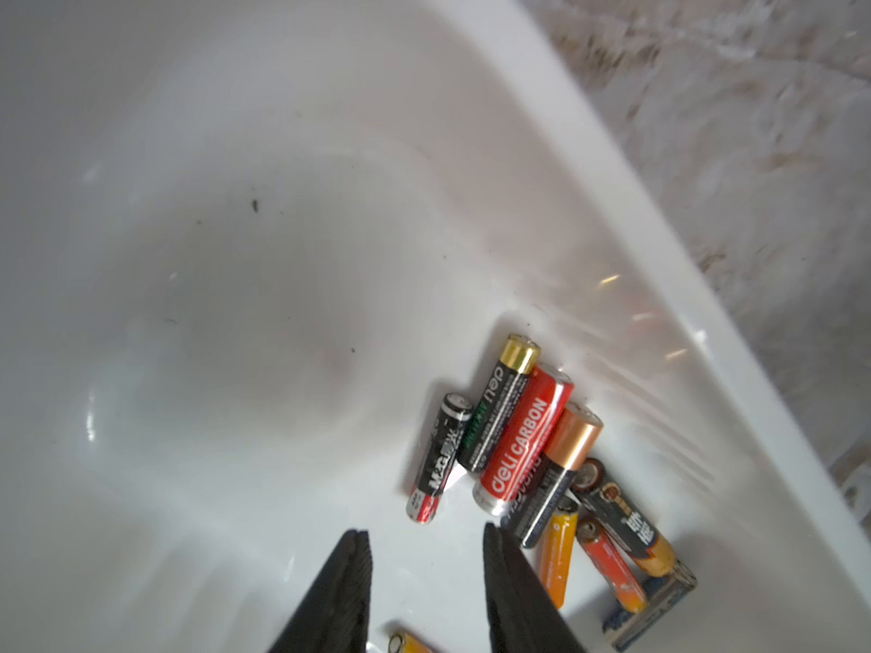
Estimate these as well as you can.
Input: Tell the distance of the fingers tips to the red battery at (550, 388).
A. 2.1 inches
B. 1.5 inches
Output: A.
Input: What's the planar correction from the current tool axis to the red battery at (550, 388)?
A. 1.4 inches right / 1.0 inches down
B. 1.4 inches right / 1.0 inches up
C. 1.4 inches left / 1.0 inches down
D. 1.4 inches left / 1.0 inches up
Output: B.
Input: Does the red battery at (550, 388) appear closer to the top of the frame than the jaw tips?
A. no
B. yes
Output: B.
